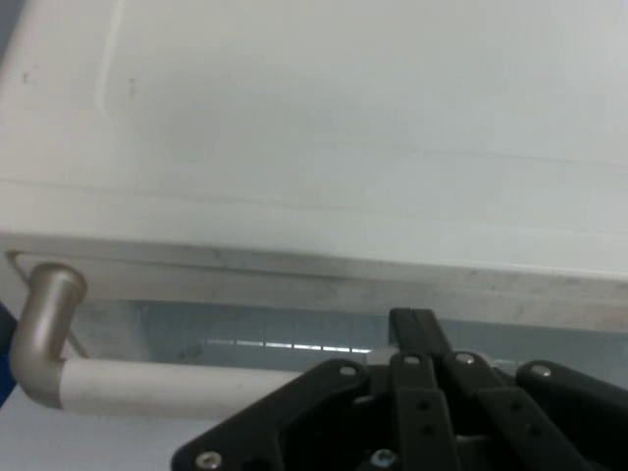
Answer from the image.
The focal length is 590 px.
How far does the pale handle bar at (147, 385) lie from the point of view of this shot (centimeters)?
The depth is 21.0 cm.
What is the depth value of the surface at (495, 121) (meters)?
Looks like 0.256 m.
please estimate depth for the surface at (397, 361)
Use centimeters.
It's about 13.4 cm away.
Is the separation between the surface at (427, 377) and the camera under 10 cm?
No.
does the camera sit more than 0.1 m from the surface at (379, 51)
Yes.
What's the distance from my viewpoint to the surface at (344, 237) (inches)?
The depth is 8.9 in.
